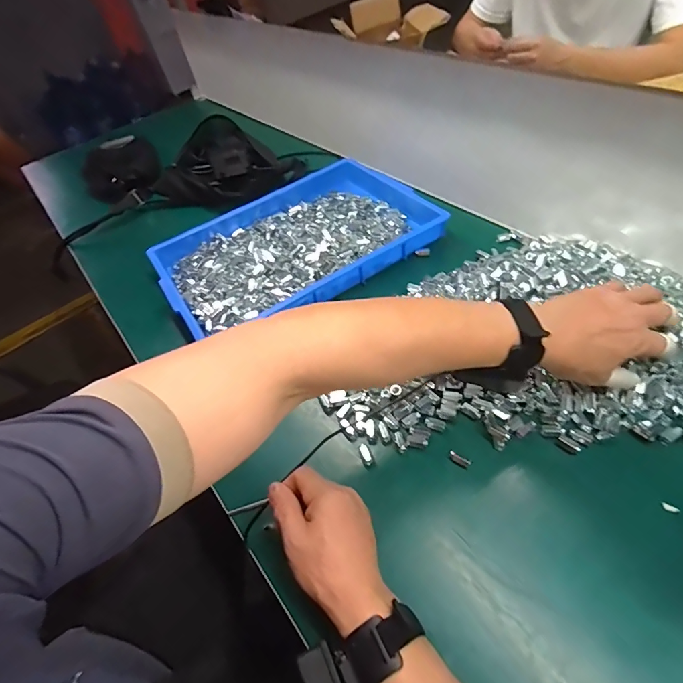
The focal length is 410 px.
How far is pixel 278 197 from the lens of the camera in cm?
76.5

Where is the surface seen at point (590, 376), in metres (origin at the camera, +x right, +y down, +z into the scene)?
(0.230, 0.032, 0.378)

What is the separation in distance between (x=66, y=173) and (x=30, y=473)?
3.640 feet

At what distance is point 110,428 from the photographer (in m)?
0.228

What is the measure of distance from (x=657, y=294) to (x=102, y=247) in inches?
35.61

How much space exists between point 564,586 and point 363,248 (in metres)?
0.493

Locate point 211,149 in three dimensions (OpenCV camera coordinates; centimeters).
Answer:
(-26.2, -38.8, 83.0)

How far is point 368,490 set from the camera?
1.412 ft

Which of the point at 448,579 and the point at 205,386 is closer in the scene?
the point at 205,386

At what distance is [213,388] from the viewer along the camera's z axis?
267mm

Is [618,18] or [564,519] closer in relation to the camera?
[564,519]

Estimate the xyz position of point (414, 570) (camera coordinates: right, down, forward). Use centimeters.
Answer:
(6.7, 20.9, 37.4)

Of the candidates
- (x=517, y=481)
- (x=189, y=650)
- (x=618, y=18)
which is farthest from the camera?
(x=618, y=18)

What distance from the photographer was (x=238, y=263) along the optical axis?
660 mm

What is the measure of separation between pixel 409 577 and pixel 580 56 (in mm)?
1095

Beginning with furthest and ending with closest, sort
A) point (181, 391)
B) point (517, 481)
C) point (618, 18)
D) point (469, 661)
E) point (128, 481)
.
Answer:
point (618, 18)
point (517, 481)
point (469, 661)
point (181, 391)
point (128, 481)

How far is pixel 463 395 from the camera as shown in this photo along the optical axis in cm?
46.9

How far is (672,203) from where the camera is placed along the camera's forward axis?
486mm

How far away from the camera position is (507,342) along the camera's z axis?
13.41 inches

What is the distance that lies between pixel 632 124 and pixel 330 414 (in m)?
0.489

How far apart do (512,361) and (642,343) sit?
0.128 metres

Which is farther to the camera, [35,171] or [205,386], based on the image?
[35,171]

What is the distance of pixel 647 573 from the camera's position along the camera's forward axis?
348 millimetres
